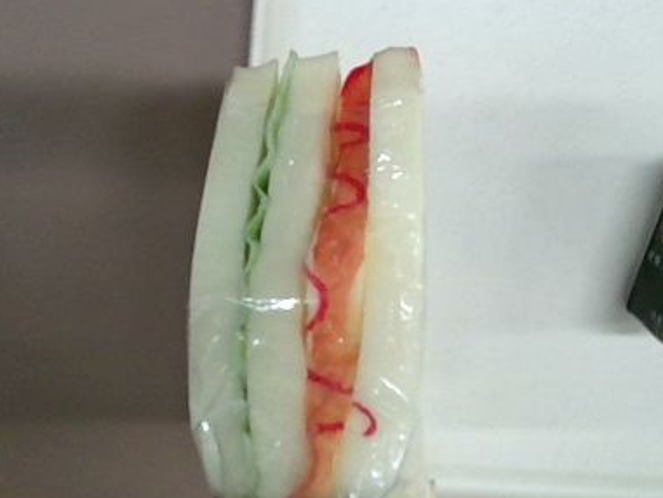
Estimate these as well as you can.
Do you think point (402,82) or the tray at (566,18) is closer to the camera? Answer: Point (402,82).
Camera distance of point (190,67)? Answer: 26.8 cm.
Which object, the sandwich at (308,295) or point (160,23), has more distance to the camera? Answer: Point (160,23).
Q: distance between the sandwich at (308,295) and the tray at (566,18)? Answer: 18.1 cm.
